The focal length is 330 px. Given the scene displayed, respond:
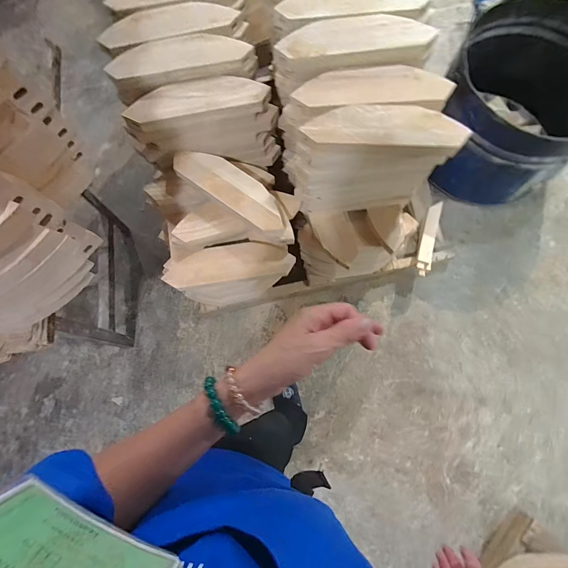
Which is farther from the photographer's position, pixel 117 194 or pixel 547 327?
pixel 117 194

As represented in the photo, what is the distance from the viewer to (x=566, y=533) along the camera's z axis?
3.348ft

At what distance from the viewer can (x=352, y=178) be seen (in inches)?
30.60

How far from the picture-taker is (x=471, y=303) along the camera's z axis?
1.249 meters

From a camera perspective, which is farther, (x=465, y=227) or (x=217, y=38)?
(x=465, y=227)

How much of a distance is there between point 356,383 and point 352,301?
0.295 metres

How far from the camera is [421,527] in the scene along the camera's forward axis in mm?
1048

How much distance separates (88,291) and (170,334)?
0.347 meters

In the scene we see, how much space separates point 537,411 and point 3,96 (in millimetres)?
1573

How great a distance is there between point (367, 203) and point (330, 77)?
1.049 feet

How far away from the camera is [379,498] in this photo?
1067 mm

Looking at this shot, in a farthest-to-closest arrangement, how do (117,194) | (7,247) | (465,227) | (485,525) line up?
1. (117,194)
2. (465,227)
3. (485,525)
4. (7,247)

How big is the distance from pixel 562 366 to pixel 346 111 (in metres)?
1.184

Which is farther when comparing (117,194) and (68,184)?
(117,194)

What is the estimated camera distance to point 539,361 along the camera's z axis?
1174mm

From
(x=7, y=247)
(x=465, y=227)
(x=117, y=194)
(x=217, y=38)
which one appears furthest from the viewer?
(x=117, y=194)

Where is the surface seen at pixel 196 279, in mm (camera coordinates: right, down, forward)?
(-211, -11, 797)

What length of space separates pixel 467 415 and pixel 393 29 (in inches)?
45.26

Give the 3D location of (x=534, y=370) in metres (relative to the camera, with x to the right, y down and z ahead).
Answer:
(0.889, 0.307, 1.166)

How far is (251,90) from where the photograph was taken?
0.754m

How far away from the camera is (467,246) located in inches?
50.91

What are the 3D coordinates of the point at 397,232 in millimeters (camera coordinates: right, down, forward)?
(304, -138, 885)

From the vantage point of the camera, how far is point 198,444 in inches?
11.38
